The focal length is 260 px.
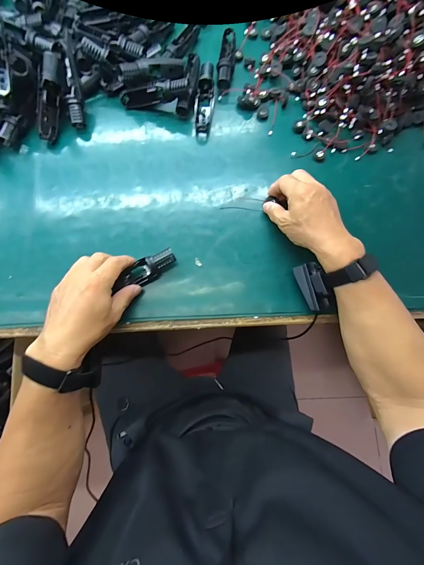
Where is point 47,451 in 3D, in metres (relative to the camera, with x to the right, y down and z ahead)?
(-0.176, 0.181, 0.280)

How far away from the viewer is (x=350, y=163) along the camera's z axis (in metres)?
0.443

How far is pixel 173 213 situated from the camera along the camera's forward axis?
0.418 metres

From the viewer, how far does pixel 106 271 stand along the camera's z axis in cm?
32.1

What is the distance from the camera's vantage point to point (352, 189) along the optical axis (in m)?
0.432

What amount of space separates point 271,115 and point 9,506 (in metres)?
0.641

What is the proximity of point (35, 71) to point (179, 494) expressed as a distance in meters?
0.626

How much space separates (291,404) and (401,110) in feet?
1.918

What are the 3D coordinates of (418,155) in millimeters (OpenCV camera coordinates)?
(356, -219, 450)

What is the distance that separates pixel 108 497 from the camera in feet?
1.063

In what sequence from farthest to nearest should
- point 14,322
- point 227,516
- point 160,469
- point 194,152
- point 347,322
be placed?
point 194,152 > point 14,322 > point 347,322 > point 160,469 > point 227,516

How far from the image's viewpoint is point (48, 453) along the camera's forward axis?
280mm

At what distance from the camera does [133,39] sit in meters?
0.434

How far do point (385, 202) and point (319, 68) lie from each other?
25.2 centimetres

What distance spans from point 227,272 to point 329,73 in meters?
0.380

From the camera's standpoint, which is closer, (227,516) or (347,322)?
(227,516)

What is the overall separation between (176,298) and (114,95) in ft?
1.249

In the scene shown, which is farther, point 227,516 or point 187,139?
point 187,139

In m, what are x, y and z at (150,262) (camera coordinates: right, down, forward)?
(-0.088, -0.028, 0.370)

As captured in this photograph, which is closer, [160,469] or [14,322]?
[160,469]

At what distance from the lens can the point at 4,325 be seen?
0.386 metres

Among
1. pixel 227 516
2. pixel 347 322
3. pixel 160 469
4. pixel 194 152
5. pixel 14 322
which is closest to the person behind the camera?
pixel 227 516

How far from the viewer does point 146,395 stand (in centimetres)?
53.7
